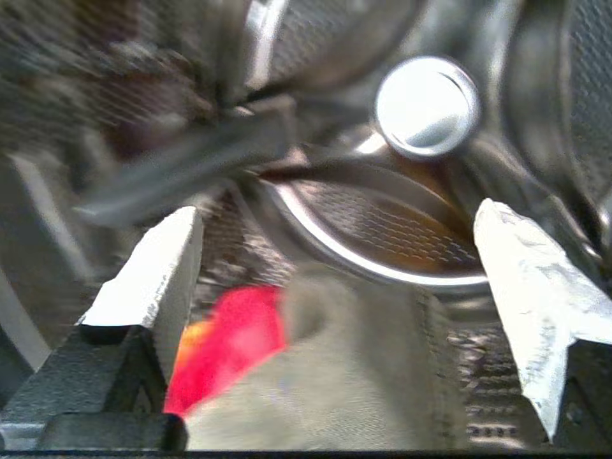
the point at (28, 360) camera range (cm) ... 26
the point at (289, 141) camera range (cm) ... 55
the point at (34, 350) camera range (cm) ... 26
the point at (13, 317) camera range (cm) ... 25
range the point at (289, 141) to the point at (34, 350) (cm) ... 38
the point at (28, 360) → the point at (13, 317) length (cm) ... 3
